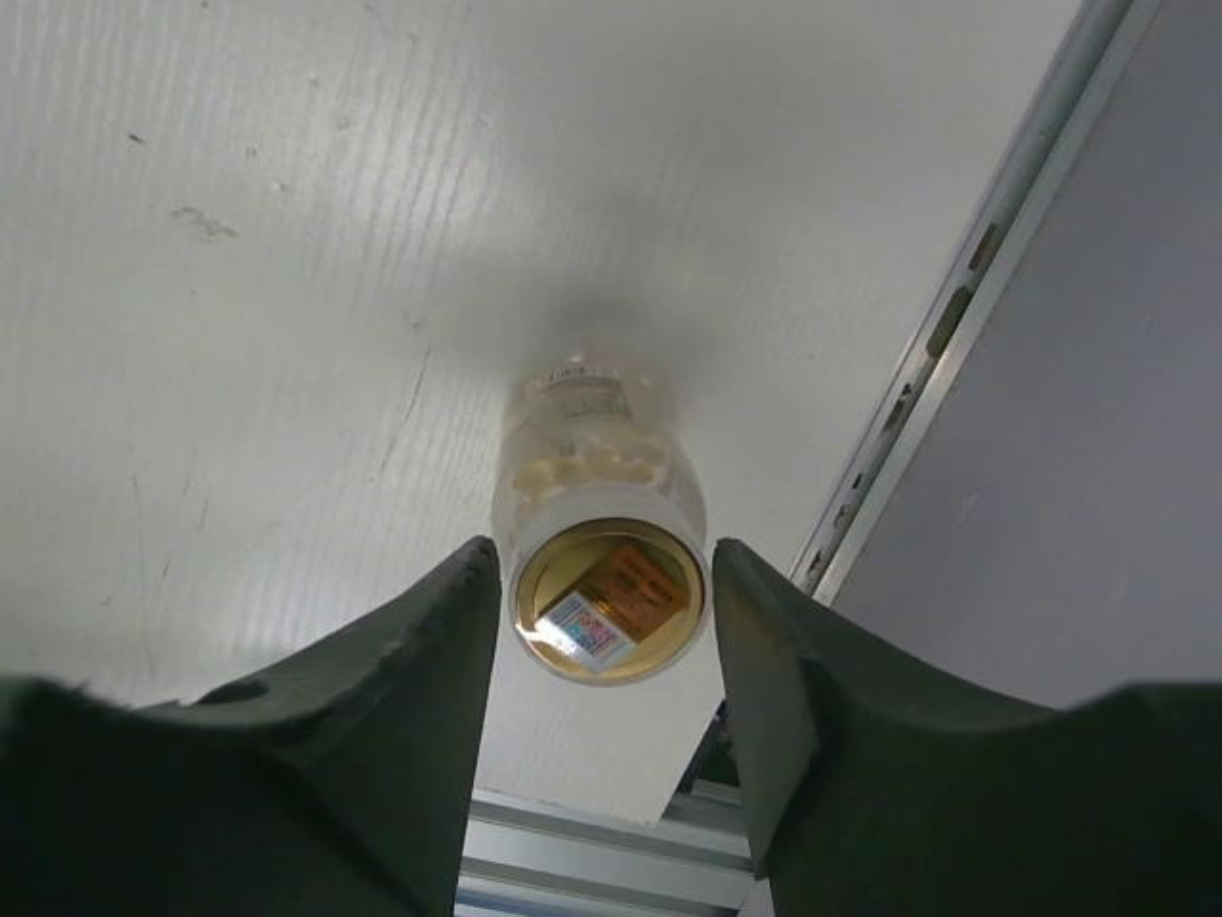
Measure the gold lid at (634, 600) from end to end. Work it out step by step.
True size ≈ 3.7 cm
Endpoints: (514, 600), (703, 600)
Size in pixels = 703 - 514 = 189 px
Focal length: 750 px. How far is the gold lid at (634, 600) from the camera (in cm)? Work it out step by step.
Distance = focal length × true size / size in pixels = 750 × 3.7 / 189 = 14.7 cm
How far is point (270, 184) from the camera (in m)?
0.195
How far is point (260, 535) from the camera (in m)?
0.232
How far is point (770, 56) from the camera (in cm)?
19.5
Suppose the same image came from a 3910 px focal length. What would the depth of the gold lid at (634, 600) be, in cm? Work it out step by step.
Distance = focal length × true size / size in pixels = 3910 × 3.7 / 189 = 76.5 cm
